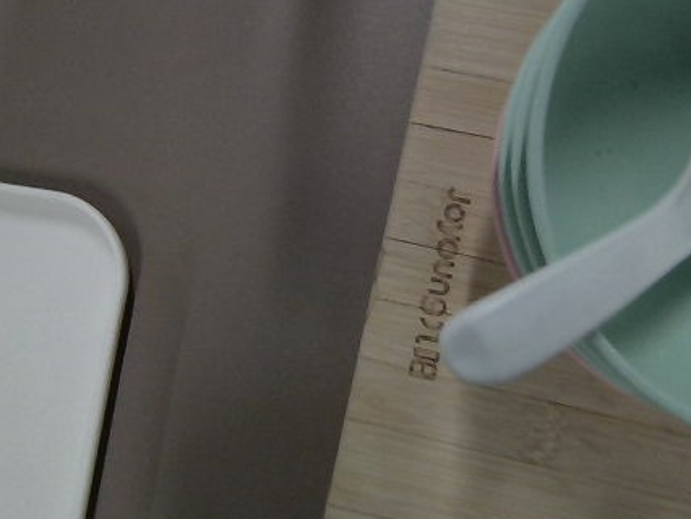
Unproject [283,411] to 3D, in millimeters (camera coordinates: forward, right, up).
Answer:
(295, -24, -59)

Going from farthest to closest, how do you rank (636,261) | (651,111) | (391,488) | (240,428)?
(240,428), (391,488), (651,111), (636,261)

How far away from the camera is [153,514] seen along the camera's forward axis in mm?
298

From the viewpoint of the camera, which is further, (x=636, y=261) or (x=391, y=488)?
(x=391, y=488)

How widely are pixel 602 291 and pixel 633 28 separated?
0.259 feet

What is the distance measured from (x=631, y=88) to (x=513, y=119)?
0.044 metres

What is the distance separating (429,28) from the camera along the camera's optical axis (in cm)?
28.6

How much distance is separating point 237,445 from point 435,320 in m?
0.092

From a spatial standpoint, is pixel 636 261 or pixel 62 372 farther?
pixel 62 372

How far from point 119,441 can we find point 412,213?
0.480 ft

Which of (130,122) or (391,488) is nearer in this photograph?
(391,488)

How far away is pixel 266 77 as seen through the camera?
1.004 ft

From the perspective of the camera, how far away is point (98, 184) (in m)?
0.311

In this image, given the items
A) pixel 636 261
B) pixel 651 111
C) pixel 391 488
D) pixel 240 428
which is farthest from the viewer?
pixel 240 428

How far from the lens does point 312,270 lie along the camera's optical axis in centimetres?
29.8

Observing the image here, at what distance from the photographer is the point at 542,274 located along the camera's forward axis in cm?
15.7

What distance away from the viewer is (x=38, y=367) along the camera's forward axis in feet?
1.007

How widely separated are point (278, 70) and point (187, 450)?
0.156m

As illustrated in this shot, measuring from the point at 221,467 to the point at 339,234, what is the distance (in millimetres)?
101

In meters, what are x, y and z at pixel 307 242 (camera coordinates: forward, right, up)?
(0.299, -0.015, 0.007)

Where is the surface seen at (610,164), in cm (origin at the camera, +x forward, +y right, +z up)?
(20.7, 7.4, 2.7)

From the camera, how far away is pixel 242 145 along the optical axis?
305 mm

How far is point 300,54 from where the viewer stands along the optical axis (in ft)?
1.000
